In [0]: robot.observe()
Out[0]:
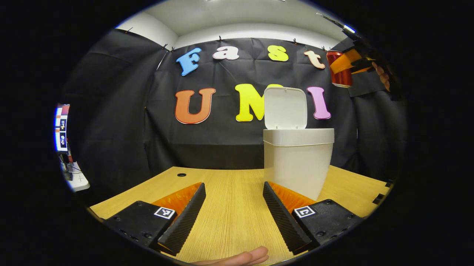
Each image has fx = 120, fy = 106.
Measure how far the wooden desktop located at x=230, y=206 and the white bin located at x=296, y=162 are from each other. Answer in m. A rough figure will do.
0.25 metres.

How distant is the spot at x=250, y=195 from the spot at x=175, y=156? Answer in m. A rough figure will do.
0.59 metres.

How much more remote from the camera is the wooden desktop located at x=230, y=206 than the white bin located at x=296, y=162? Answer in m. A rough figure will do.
0.06 metres.

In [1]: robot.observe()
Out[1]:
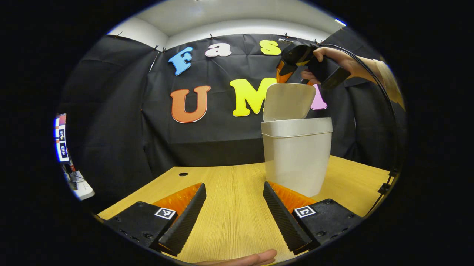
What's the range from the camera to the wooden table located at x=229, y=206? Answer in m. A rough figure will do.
0.29 metres.

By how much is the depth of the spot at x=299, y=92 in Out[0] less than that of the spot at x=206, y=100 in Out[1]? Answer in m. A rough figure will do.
0.33 metres.

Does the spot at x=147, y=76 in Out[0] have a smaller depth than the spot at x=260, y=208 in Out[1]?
No.

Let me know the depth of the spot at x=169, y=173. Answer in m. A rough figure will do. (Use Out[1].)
0.55 metres.

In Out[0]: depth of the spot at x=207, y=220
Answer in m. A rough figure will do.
0.23 metres.

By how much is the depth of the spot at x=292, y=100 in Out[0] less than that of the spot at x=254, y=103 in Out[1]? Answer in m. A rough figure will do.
0.31 metres.

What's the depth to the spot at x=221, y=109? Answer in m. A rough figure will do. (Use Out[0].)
0.74 metres.

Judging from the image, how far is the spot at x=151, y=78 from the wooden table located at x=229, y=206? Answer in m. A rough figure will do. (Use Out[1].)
1.06 metres.

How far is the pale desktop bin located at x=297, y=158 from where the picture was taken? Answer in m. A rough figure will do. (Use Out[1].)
0.25 metres.

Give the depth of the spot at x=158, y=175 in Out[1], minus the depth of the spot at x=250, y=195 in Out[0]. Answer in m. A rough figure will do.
0.34 metres.

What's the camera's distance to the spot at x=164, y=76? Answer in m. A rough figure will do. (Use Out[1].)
0.68 metres.

